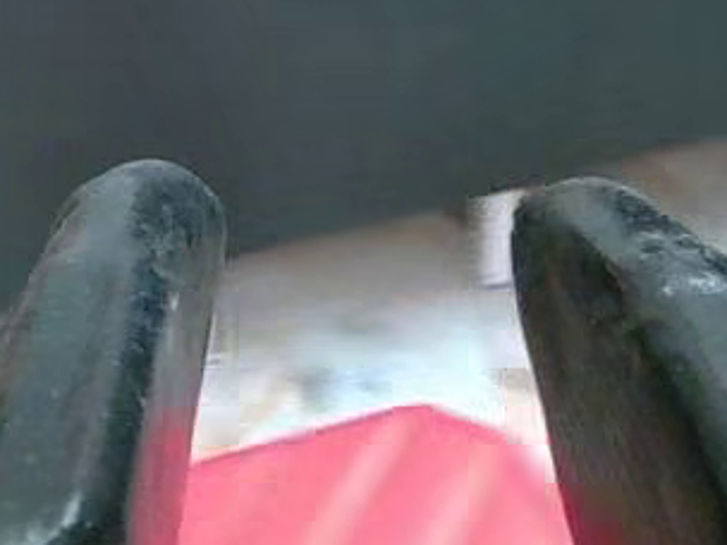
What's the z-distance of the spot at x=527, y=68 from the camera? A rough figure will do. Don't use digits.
Eight hundred fifty-nine millimetres.
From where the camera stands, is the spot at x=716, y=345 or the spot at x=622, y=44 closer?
The spot at x=716, y=345.
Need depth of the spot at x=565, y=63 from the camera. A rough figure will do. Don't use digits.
Eight hundred sixty-seven millimetres.
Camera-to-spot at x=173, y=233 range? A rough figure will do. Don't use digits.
Eighty-one millimetres.
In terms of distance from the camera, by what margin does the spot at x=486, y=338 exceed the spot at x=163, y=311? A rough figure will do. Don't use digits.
One thousand twenty-five millimetres.
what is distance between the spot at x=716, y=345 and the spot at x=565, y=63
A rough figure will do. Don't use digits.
Eight hundred thirty-nine millimetres.
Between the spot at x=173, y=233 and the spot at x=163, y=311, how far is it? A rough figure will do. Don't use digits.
Twelve millimetres.
